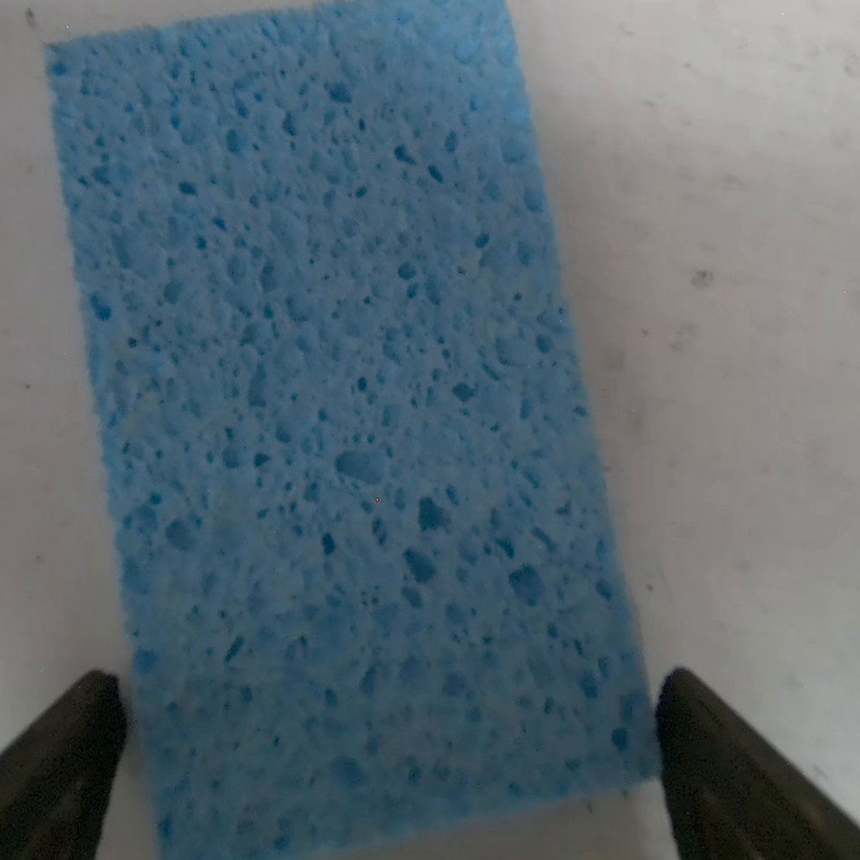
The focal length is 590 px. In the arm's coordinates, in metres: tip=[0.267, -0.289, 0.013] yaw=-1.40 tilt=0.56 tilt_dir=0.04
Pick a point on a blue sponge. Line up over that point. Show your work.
Blue sponge: pixel (390, 662)
Spot straight below the gripper: (385, 695)
Gap right in the picture ≈ 0.000 m
Gap up in the picture ≈ 0.007 m
Picture right, in the arm's axes = (cos(yaw), sin(yaw)) = (cos(-1.40), sin(-1.40)) = (0.170, -0.985)
Picture up, in the arm's axes = (-sin(yaw), cos(yaw)) = (0.985, 0.170)
Move = gap right · picture right + gap up · picture up = 0.000 · (0.170, -0.985) + 0.007 · (0.985, 0.170) = (0.007, 0.001) m
New position = tip + move = (0.267, -0.289) + (0.007, 0.001) = (0.274, -0.288) m
Length of the move = √(0.007² + 0.001²) = 0.007 m
Already lined up (within 0.02 m)? 0.007 < 0.02, so yes
